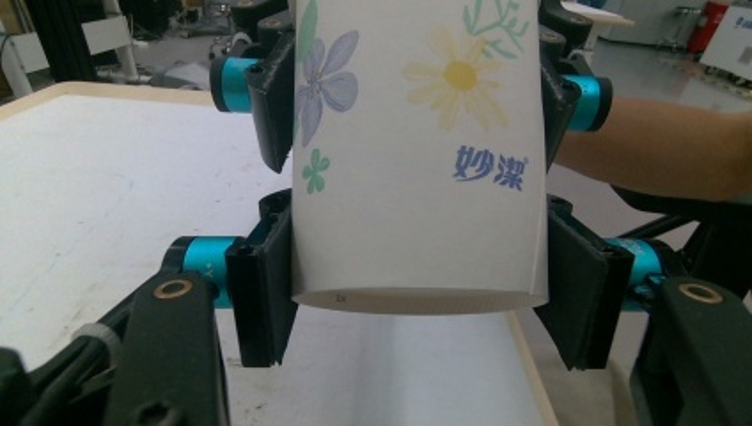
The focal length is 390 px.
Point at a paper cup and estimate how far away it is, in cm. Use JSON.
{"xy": [419, 158], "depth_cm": 6.0}
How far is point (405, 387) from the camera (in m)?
0.205
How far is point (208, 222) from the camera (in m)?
0.306
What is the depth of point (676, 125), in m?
0.297
